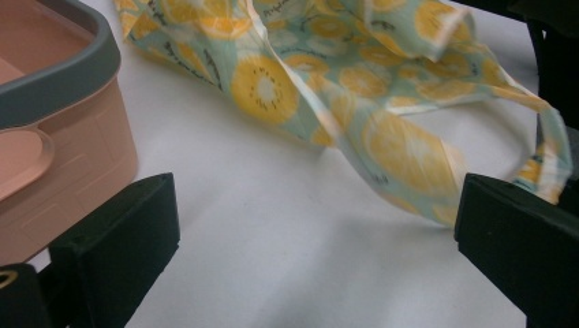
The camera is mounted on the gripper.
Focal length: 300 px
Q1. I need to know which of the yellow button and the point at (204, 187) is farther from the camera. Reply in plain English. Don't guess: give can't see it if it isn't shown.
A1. can't see it

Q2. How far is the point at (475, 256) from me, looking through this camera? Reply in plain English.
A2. 8.1 cm, roughly.

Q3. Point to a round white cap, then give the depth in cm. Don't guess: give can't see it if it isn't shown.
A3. can't see it

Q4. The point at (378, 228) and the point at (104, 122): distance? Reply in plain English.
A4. Approximately 16.6 cm.

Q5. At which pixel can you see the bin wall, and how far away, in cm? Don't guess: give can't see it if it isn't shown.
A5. (62, 149), 13.0 cm

